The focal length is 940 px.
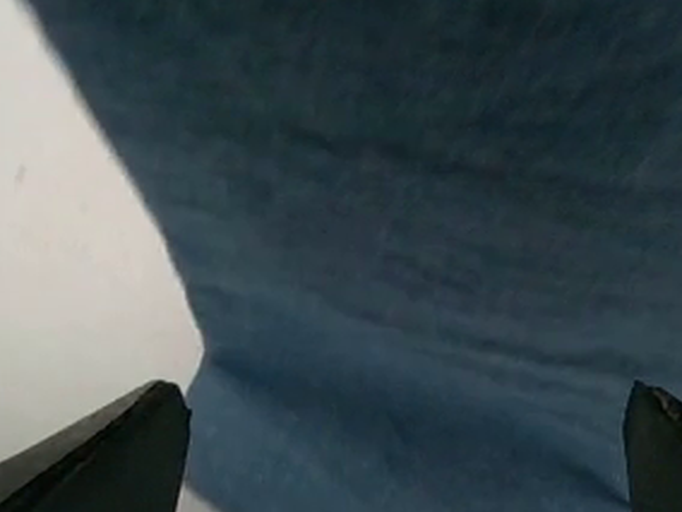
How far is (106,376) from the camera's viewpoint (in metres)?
0.330

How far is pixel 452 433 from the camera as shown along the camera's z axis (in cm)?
27.6

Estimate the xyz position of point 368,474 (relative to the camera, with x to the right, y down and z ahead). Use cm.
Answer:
(0.9, 6.7, 28.6)

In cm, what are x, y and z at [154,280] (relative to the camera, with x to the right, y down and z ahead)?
(-6.4, 0.9, 33.5)

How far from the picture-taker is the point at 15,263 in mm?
353

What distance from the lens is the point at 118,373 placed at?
32.9cm

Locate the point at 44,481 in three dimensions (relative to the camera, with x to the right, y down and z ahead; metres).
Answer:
(-0.032, 0.025, 0.105)

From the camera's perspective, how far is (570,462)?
0.264 metres

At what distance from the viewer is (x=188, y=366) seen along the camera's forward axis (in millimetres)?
322

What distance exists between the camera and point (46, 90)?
1.221 feet

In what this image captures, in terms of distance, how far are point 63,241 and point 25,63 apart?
7.8 centimetres

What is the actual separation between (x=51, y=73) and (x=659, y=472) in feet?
1.011

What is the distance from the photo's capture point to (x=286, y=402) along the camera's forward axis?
295 mm

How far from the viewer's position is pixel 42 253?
1.150 ft
